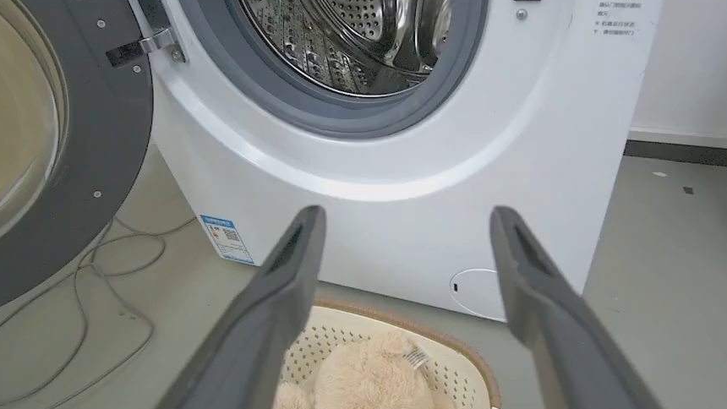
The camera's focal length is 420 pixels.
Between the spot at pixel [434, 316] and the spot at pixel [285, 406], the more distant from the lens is the spot at pixel [434, 316].
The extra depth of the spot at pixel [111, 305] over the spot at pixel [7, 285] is 33.3 cm.
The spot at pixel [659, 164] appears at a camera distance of 84.7 cm.
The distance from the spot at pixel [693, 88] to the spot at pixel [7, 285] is 109.5 cm.
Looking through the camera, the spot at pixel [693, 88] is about 72.8 cm away.
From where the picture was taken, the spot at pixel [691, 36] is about 67.7 cm away.
